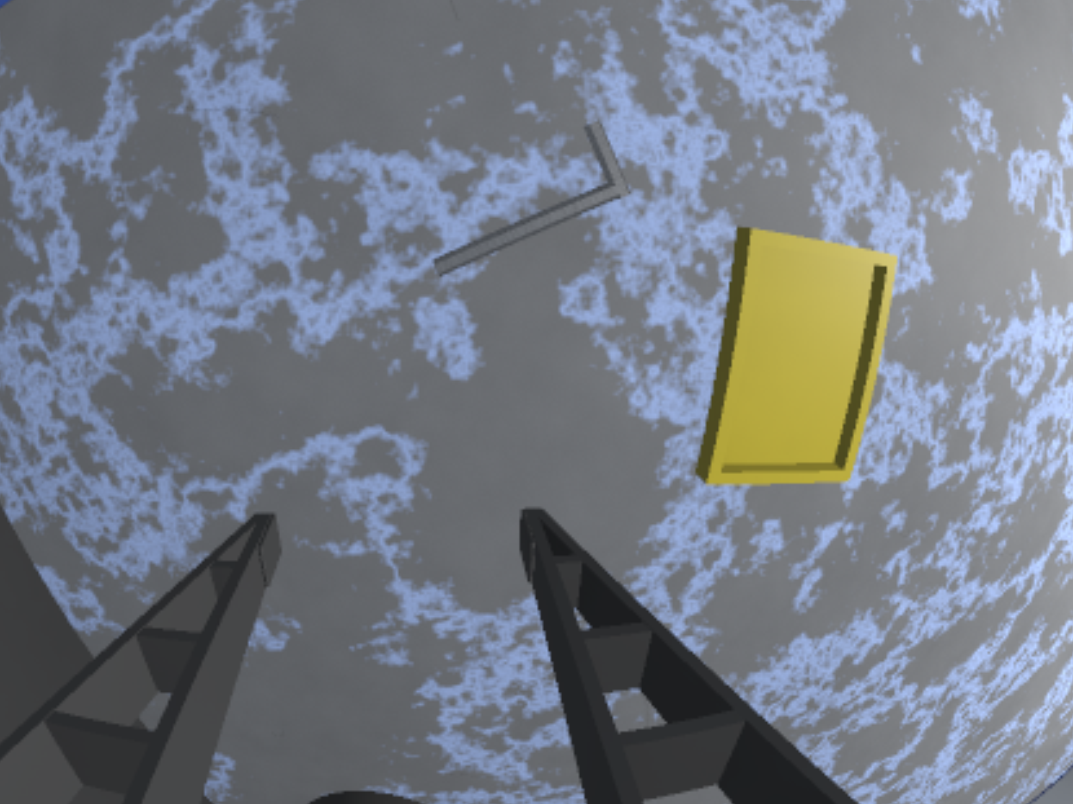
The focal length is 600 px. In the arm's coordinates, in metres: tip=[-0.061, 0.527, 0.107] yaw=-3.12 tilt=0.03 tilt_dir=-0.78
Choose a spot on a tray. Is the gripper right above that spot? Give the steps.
Tray: at (795, 360)
Where the gripper would land: (408, 440)
Error right in the image ≈ 0.159 m
Error up in the image ≈ 0.029 m
Image right, in the arm's axes = (cos(yaw), sin(yaw)) = (cos(-3.12), sin(-3.12)) = (-1.000, -0.022)
Image up, in the arm's axes = (-sin(yaw), cos(yaw)) = (0.022, -1.000)
Move = error right × image right + error up × image up = 0.159 × (-1.000, -0.022) + 0.029 × (0.022, -1.000) = (-0.158, -0.032) m
Target = tip + move = (-0.061, 0.527) + (-0.158, -0.032) = (-0.219, 0.495) m
Length of the move = √((-0.158)² + (-0.032)²) = 0.161 m
Lined up (within 0.02 m)? 0.161 ≥ 0.02, so no
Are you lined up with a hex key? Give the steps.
Hex key: at (549, 215)
Where the gripper would land: (408, 440)
Error right in the image ≈ 0.052 m
Error up in the image ≈ 0.084 m
Image right, in the arm's axes = (cos(yaw), sin(yaw)) = (cos(-3.12), sin(-3.12)) = (-1.000, -0.022)
Image up, in the arm's axes = (-sin(yaw), cos(yaw)) = (0.022, -1.000)
Move = error right × image right + error up × image up = 0.052 × (-1.000, -0.022) + 0.084 × (0.022, -1.000) = (-0.050, -0.085) m
Target = tip + move = (-0.061, 0.527) + (-0.050, -0.085) = (-0.111, 0.442) m
Length of the move = √((-0.050)² + (-0.085)²) = 0.099 m
Lined up (within 0.02 m)? 0.099 ≥ 0.02, so no
